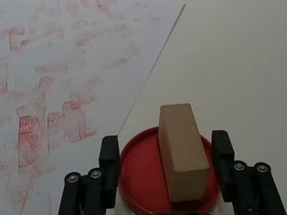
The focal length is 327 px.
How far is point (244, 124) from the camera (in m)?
0.234
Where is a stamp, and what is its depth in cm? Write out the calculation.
Location: (184, 151)
Edges: (174, 104), (192, 200)
Span in the image = √((192 − 174)² + (200 − 104)²) = 98 px
Actual span ≈ 5.3 cm
Depth = focal length × actual span ÷ span in the image = 327 × 5.3 ÷ 98 = 17.7 cm
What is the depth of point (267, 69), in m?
0.285
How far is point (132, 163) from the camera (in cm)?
19.8
